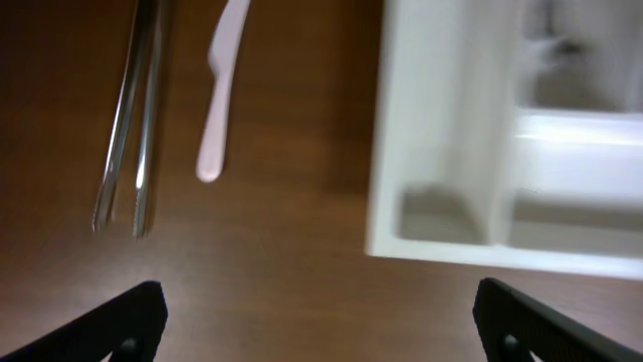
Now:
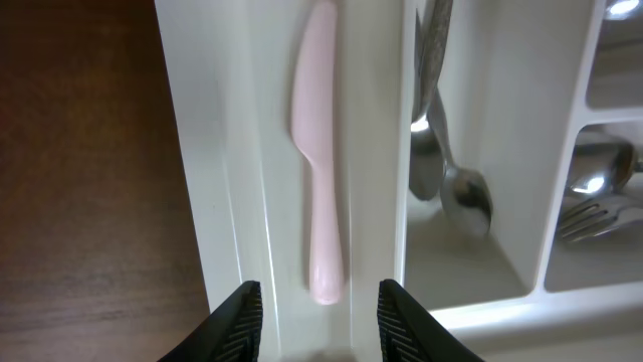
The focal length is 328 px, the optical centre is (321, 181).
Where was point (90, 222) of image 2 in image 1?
[298, 45]
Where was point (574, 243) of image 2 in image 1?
out of view
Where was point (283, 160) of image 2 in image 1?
[432, 17]
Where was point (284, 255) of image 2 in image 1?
[420, 92]
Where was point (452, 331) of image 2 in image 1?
[548, 194]
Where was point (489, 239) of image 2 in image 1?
[589, 90]
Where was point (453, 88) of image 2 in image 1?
out of view
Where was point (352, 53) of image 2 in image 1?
out of view
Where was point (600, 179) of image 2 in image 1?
out of view
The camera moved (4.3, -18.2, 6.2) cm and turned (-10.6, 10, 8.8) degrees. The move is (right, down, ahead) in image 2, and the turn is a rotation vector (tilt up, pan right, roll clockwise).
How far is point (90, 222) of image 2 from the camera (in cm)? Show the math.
Same point in image 1: (298, 45)
Lens distortion: small
With the camera's turn undone = (298, 45) rotated by (10.6, -10, -8.8) degrees = (205, -29)
Disparity in y = -29 - 222 = -251 px
Pixels from centre = -29 - 181 = -210 px
Depth = (focal length × move down - pixels from centre × move ahead) / disparity = (328 × (-18.2) - (-210) × 6.2) / (-251) = (-5969.6 - (-1302)) / (-251) = -4667.6 / (-251) = 18.6 cm
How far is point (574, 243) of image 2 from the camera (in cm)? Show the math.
Same point in image 1: out of view, so can't triangulate
Estimated depth ≈ 21.5 cm
